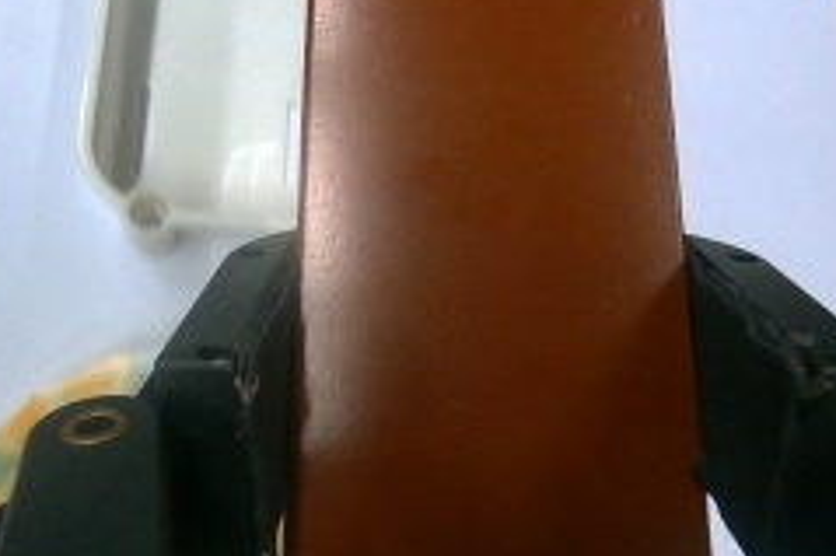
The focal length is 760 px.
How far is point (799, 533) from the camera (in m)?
0.069
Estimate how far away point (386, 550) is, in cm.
7.6
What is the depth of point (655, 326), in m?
0.082
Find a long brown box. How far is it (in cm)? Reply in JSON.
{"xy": [498, 512], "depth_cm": 7.6}
